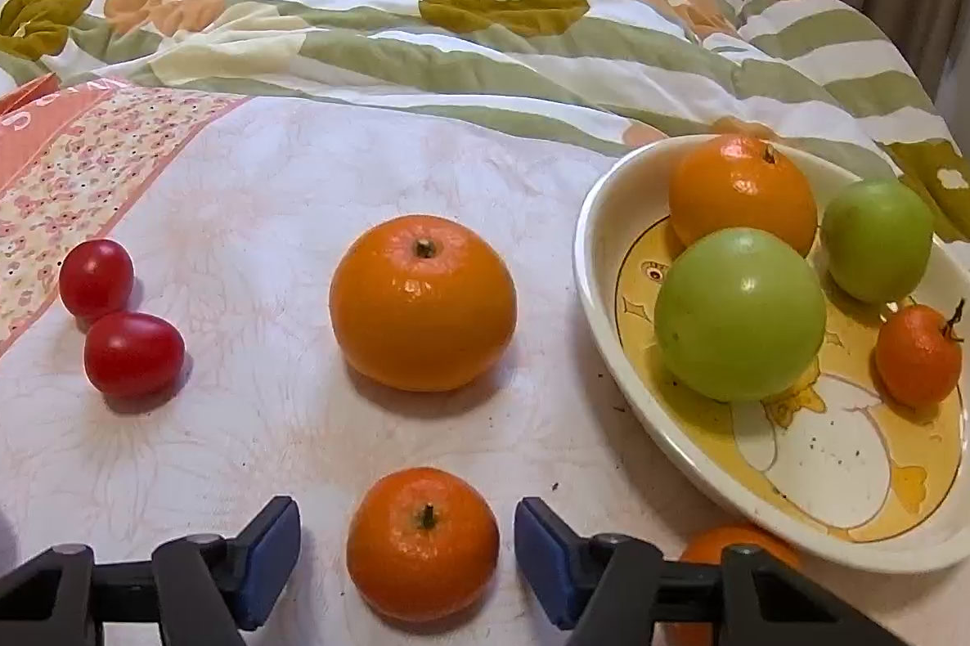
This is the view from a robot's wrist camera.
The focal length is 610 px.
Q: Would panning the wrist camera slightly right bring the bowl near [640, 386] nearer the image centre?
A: Yes.
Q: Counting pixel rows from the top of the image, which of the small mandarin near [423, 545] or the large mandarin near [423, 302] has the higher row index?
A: The small mandarin.
